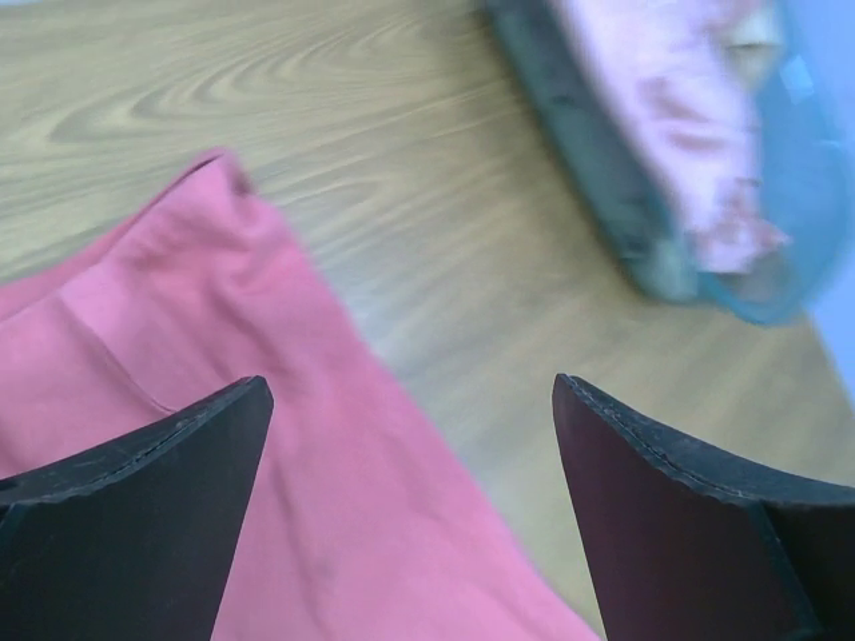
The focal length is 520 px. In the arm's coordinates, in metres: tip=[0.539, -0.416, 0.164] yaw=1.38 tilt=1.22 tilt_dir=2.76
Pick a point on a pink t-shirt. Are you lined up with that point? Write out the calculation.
Pink t-shirt: at (372, 540)
Going straight down, the gripper lands at: (302, 426)
Gap right in the image ≈ 0.040 m
Gap up in the image ≈ -0.055 m
Image right, in the arm's axes = (cos(yaw), sin(yaw)) = (cos(1.38), sin(1.38)) = (0.190, 0.982)
Image up, in the arm's axes = (-sin(yaw), cos(yaw)) = (-0.982, 0.190)
Move = gap right * image right + gap up * image up = 0.040 * (0.190, 0.982) + (-0.055) * (-0.982, 0.190) = (0.062, 0.029) m
New position = tip + move = (0.539, -0.416) + (0.062, 0.029) = (0.601, -0.387) m
Length of the move = sqrt(0.062^2 + 0.029^2) = 0.068 m
Lined up (within 0.02 m)? 0.068 >= 0.02, so no
